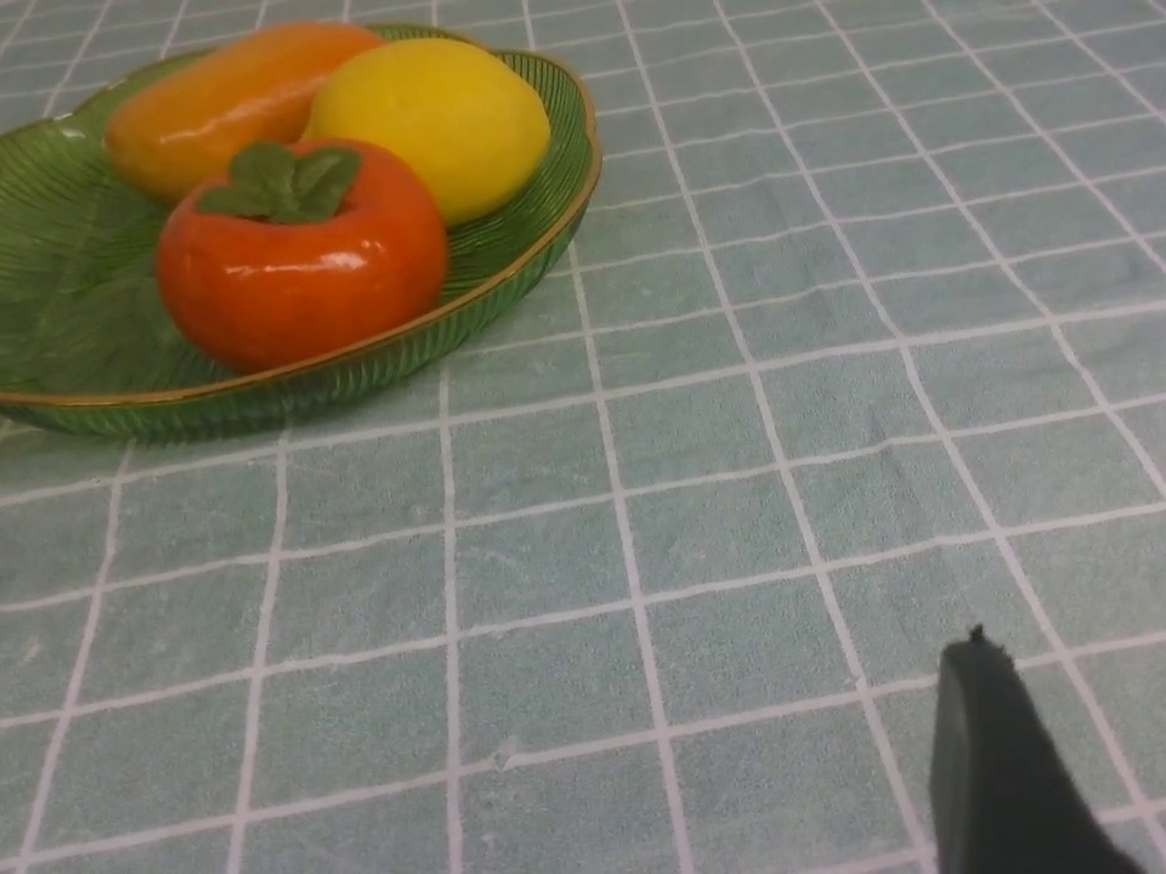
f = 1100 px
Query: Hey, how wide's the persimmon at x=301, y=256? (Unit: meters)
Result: 0.084
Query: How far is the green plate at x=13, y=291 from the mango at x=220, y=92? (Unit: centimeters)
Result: 10.5
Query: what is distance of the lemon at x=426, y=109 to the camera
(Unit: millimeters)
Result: 373
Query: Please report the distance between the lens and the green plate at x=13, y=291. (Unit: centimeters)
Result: 40.4
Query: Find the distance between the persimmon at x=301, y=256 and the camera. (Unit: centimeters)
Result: 31.4
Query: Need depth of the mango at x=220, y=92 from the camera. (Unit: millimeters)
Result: 414
